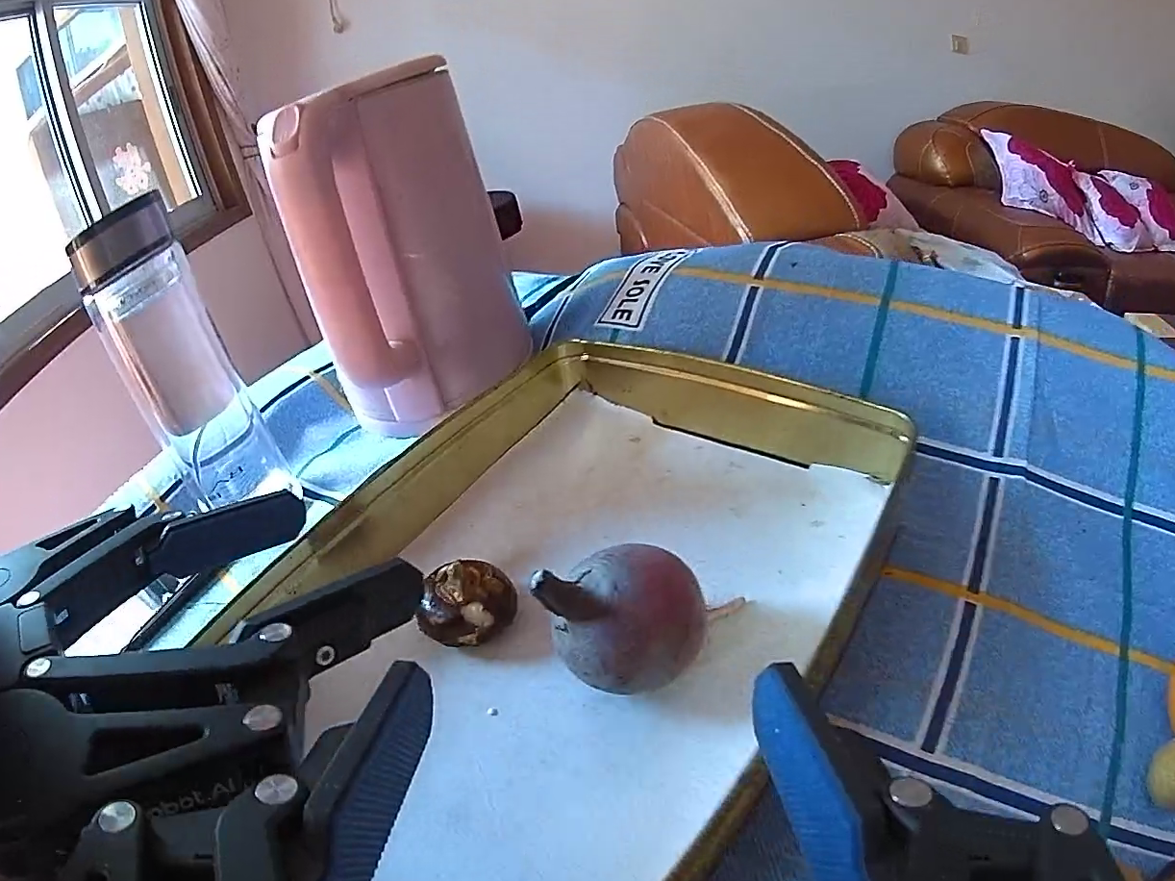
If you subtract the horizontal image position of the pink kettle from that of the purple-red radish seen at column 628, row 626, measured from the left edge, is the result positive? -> Yes
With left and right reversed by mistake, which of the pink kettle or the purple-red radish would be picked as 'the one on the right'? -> The pink kettle
